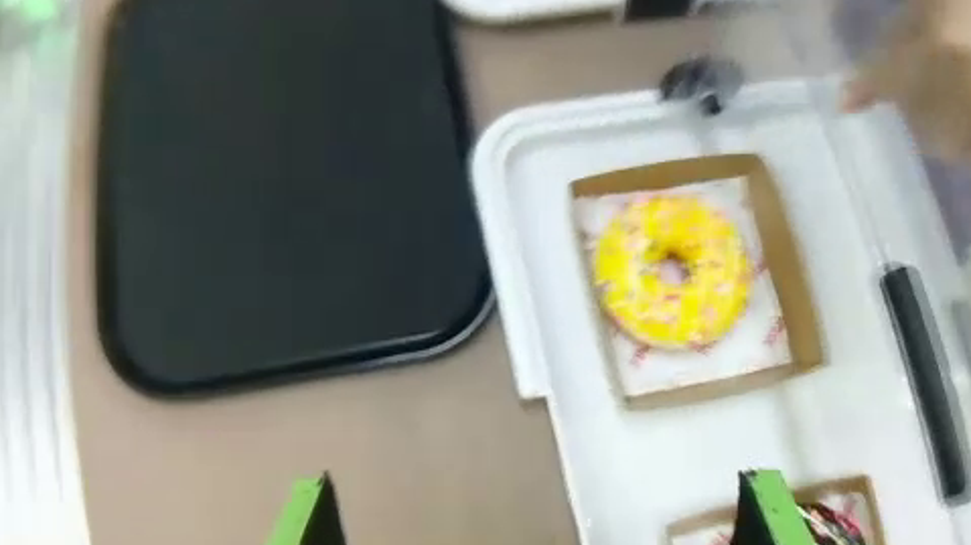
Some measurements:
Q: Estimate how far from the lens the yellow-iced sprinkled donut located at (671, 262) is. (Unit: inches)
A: 17.1 inches
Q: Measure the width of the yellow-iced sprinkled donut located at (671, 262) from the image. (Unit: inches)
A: 3.6 inches
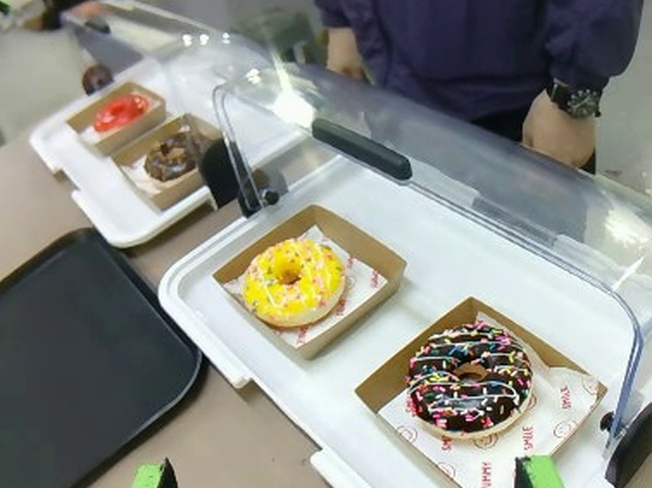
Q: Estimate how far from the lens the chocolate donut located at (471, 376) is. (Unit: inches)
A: 17.5 inches
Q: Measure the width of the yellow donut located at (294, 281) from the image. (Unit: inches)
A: 3.7 inches
